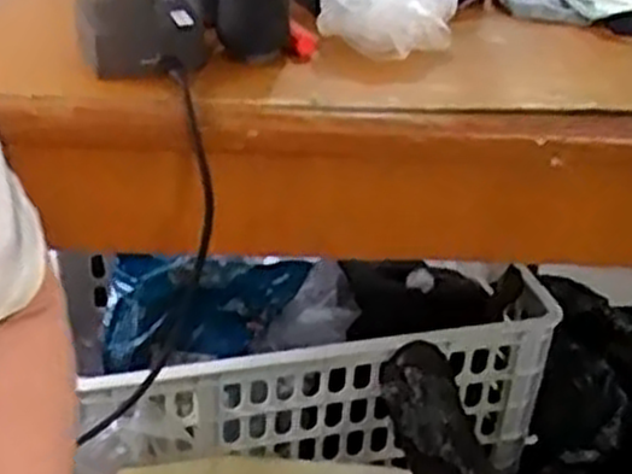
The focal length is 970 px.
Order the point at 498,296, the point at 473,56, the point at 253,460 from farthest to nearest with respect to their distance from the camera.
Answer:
the point at 498,296 > the point at 253,460 > the point at 473,56

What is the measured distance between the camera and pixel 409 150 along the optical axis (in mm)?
607

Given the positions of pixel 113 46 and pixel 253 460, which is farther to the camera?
pixel 253 460

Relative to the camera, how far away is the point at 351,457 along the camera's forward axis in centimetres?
97.2

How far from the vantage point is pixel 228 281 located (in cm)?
93.0

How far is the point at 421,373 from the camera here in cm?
86.9

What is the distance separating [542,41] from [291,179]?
0.765 ft

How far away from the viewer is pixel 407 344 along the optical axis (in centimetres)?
89.2

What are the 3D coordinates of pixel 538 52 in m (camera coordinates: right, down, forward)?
(0.161, -0.134, 0.706)

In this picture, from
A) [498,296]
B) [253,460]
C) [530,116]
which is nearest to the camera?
[530,116]

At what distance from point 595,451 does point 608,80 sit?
46.4cm

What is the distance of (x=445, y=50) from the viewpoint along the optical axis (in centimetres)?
68.8

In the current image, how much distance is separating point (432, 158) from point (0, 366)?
0.334 m

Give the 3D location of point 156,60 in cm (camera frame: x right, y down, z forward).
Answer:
(-10.2, -11.2, 61.6)

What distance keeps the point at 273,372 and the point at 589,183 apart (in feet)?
1.253

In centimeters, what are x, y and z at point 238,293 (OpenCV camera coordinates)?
(-7.7, 5.6, 94.7)

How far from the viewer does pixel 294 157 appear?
613 mm

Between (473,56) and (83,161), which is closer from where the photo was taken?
(83,161)

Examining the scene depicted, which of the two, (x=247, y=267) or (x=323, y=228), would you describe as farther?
(x=247, y=267)

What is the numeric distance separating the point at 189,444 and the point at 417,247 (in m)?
0.354

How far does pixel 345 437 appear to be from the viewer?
959 millimetres

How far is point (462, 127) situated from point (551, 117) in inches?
2.27

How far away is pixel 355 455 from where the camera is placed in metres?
0.972
